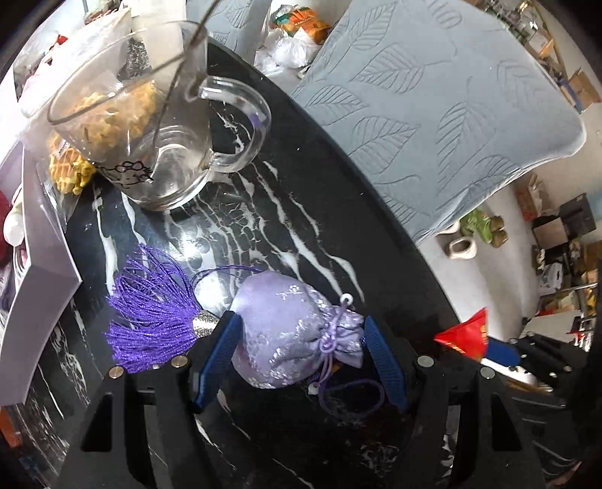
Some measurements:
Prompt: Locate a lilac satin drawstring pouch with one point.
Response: (278,324)

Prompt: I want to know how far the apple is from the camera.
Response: apple not found

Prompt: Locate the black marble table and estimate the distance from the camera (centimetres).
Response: (263,211), 15.8 centimeters

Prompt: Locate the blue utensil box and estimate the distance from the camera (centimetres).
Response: not found

